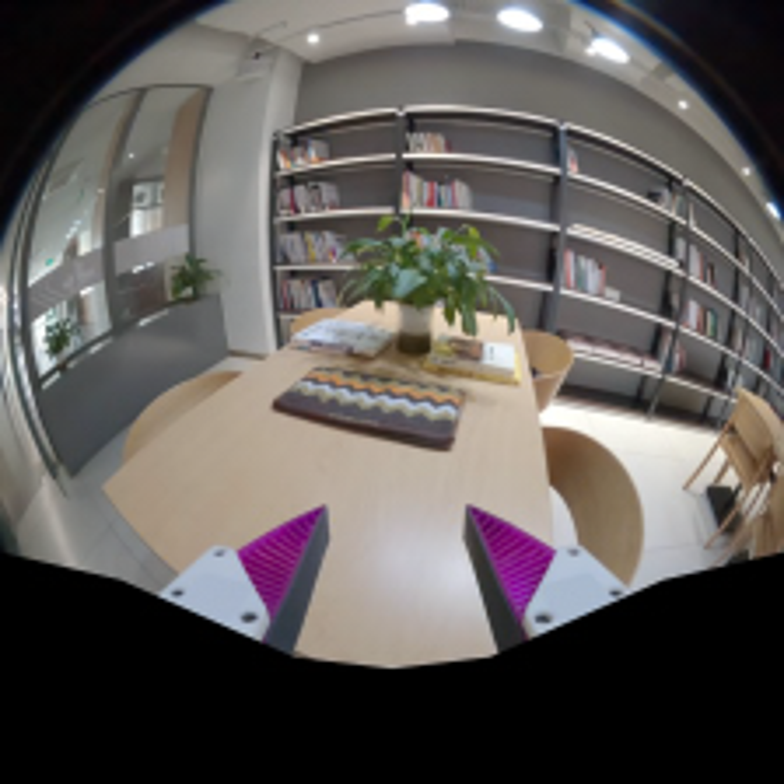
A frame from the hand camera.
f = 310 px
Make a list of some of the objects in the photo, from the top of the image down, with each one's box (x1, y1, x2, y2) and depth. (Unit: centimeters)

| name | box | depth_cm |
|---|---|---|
| green potted plant | [172, 256, 217, 301] | 211.7 |
| wooden chair | [290, 308, 346, 336] | 122.1 |
| book | [290, 318, 396, 357] | 84.6 |
| wooden chair | [522, 329, 574, 413] | 110.0 |
| book | [424, 336, 522, 385] | 70.2 |
| wooden chair | [122, 371, 238, 462] | 64.2 |
| wooden chair | [542, 427, 644, 584] | 43.7 |

